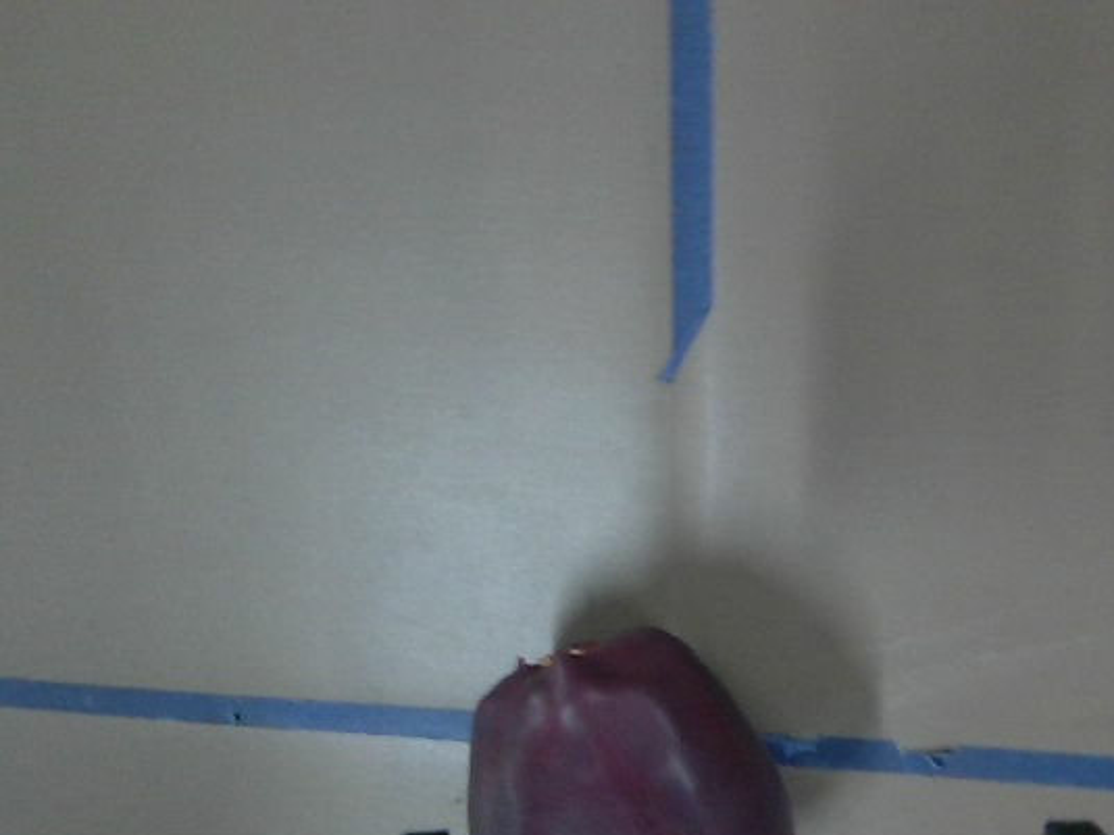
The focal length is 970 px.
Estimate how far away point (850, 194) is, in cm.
22.2
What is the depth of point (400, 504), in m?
0.26
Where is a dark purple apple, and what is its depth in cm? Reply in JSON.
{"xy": [627, 796], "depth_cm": 21.4}
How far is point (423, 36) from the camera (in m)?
0.23
